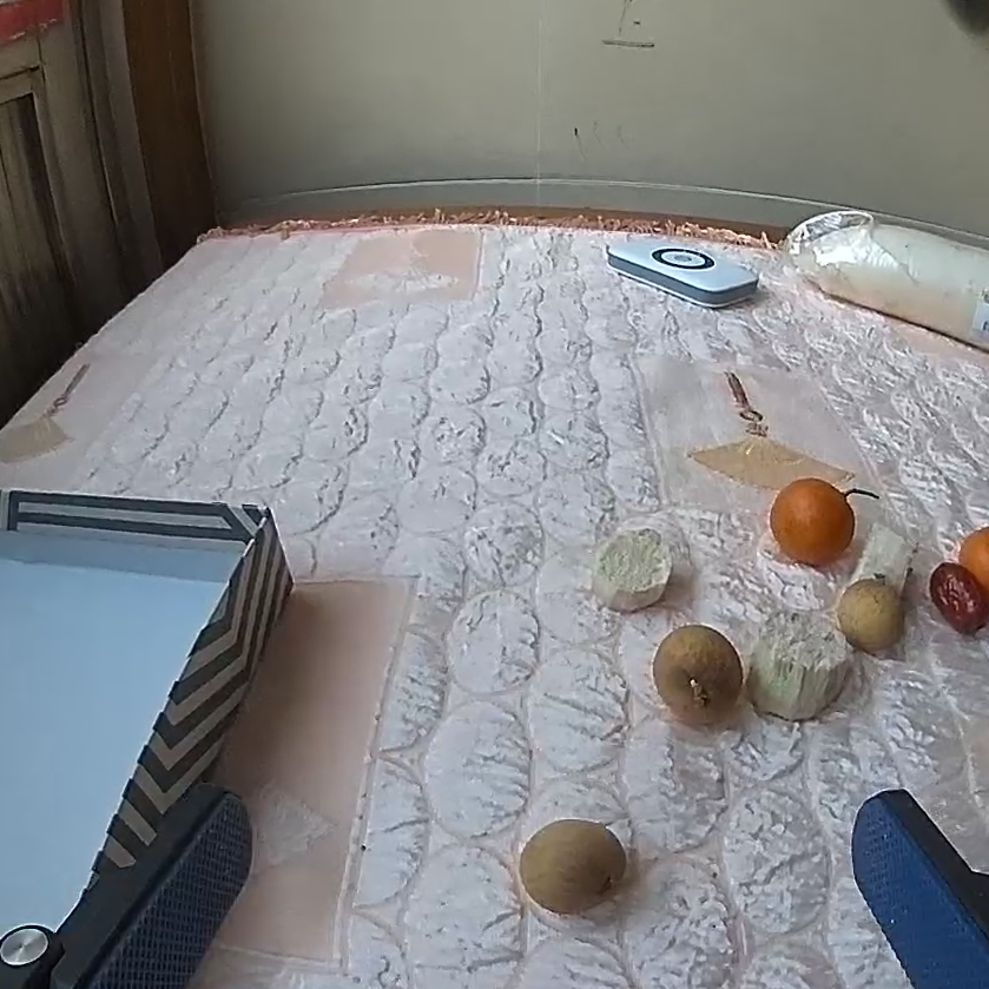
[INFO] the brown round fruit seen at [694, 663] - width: 25 mm
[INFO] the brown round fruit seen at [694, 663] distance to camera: 204 mm
